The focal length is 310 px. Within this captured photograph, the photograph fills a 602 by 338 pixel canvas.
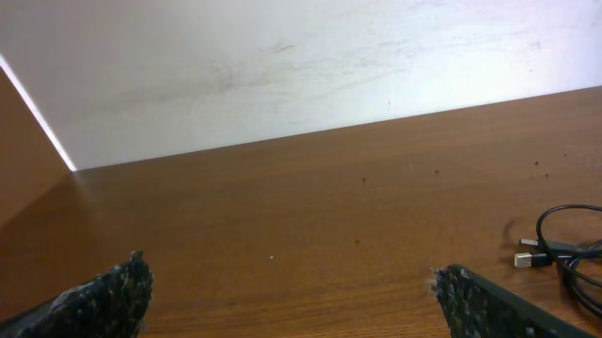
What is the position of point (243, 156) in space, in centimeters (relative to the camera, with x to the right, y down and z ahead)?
(-11.3, -2.6, 58.9)

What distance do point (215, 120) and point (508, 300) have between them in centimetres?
61.0

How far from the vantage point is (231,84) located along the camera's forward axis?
588mm

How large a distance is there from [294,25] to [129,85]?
1.116 feet

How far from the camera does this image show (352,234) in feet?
1.155

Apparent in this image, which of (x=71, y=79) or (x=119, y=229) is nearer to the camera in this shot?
(x=119, y=229)

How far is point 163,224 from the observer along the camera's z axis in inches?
17.15

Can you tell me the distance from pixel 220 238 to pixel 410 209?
0.239m

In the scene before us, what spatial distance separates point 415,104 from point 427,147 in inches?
5.71

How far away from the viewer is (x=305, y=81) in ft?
1.911

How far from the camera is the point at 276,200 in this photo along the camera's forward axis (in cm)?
43.8

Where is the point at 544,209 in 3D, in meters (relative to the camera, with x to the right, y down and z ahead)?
(0.266, 0.044, 0.332)

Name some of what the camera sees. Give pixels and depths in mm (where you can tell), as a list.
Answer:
- plug [530, 258]: 276 mm
- cables [564, 249]

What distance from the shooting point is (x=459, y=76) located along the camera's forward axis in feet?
1.884

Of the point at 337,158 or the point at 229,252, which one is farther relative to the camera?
the point at 337,158

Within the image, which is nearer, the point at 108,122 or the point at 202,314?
the point at 202,314

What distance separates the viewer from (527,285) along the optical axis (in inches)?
10.24

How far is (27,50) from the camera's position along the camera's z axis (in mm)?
560
